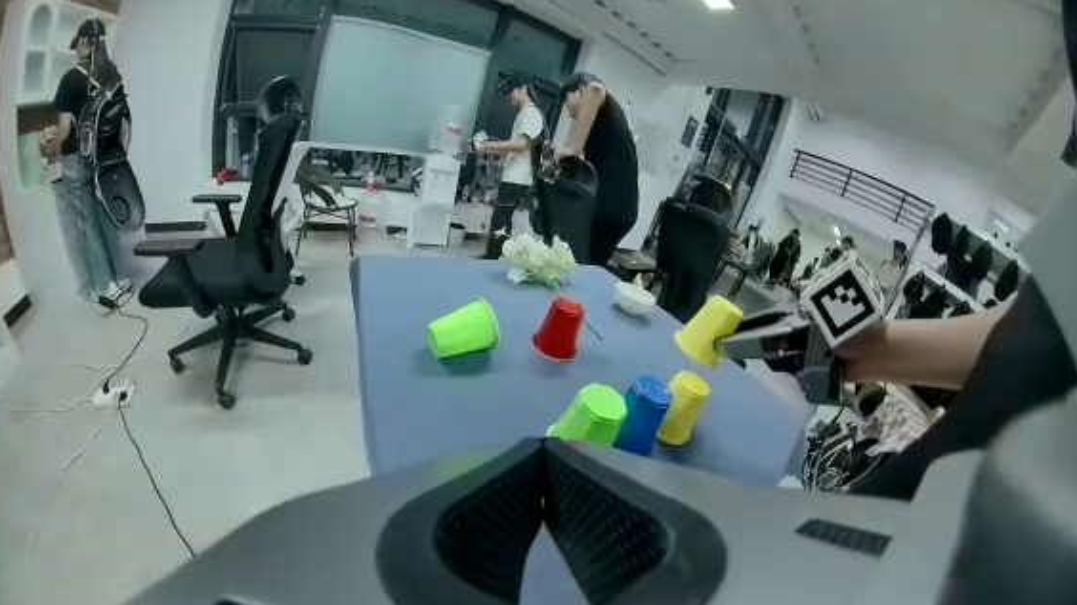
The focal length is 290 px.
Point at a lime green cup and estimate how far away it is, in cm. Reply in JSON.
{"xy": [472, 329], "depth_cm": 35.8}
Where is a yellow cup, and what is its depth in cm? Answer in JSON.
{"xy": [717, 319], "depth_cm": 33.7}
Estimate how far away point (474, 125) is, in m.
2.813
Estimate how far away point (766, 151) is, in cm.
377.2
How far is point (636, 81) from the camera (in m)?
3.009
